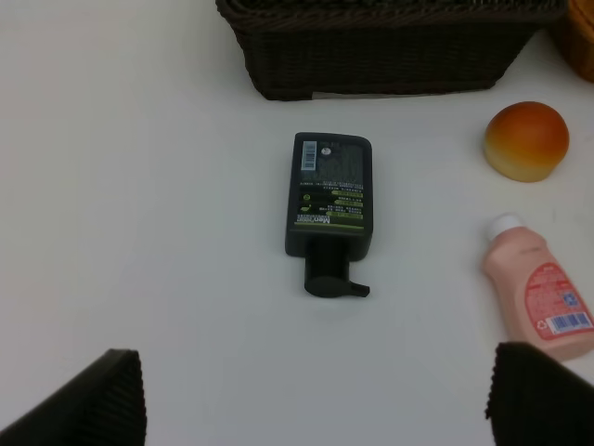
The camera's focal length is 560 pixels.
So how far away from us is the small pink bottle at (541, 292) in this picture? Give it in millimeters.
385 millimeters, roughly.
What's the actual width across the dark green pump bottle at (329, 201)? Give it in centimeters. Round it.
Close to 6 centimeters.
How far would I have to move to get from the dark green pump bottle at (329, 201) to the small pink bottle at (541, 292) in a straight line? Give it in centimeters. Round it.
16 centimeters
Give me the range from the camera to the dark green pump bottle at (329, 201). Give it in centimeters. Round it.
42 centimeters.
